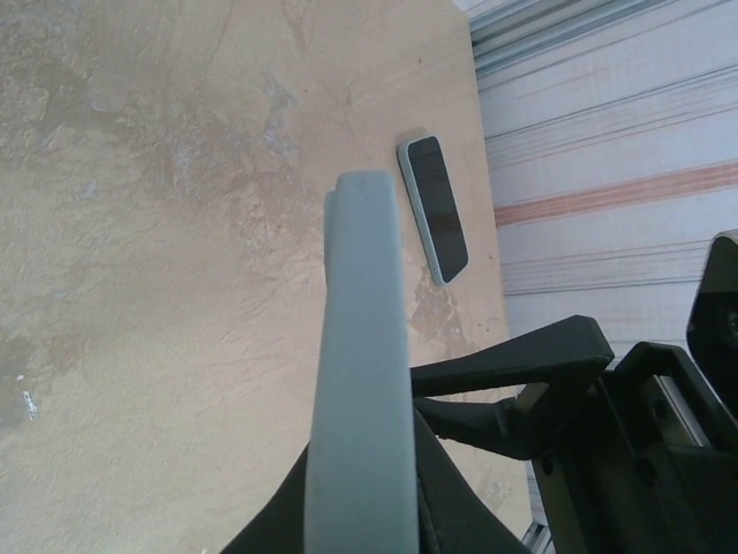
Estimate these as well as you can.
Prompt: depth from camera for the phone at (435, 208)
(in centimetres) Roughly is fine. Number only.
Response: 46

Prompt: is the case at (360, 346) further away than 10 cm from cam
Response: No.

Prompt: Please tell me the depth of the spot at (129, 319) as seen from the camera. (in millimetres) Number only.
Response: 222

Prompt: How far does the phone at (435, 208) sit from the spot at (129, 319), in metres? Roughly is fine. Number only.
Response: 0.32

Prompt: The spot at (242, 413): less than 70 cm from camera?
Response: Yes.

